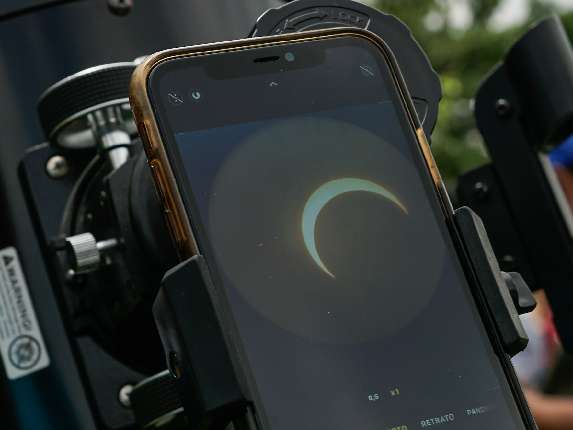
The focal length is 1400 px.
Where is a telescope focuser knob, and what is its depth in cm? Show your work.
Pixel: (91, 111)
Edge pixels: (39, 110), (132, 116)
Apparent span = sqrt((132 - 39)^2 + (116 - 110)^2) = 93 px
Physical span: about 2.8 cm
Distance = focal length * physical span / apparent span = 1400 * 2.8 / 93 = 42.2 cm
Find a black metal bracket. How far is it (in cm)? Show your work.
Pixel: (531, 183)
Edge pixels: (519, 39), (566, 350)
Apparent span = sqrt((566 - 519)^2 + (350 - 39)^2) = 315 px
Physical span: about 11.0 cm
Distance = focal length * physical span / apparent span = 1400 * 11.0 / 315 = 48.9 cm
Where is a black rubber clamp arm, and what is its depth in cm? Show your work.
Pixel: (494, 282)
Edge pixels: (462, 207), (524, 348)
Apparent span = sqrt((524 - 462)^2 + (348 - 207)^2) = 154 px
Physical span: about 4.2 cm
Distance = focal length * physical span / apparent span = 1400 * 4.2 / 154 = 38.2 cm
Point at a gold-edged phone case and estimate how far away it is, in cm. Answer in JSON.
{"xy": [249, 425], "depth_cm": 34.9}
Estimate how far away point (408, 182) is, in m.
0.40
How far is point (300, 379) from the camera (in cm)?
36.3
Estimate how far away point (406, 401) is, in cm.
37.0
